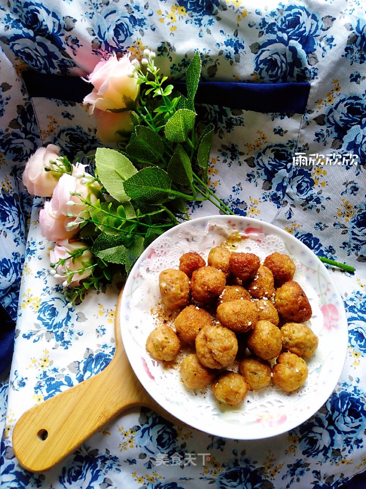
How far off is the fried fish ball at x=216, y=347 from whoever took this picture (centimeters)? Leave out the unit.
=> 48.2
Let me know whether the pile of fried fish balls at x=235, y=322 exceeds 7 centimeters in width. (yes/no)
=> yes
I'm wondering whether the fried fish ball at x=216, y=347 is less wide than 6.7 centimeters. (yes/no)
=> yes
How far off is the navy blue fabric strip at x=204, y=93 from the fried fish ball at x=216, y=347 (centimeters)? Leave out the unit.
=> 24.2
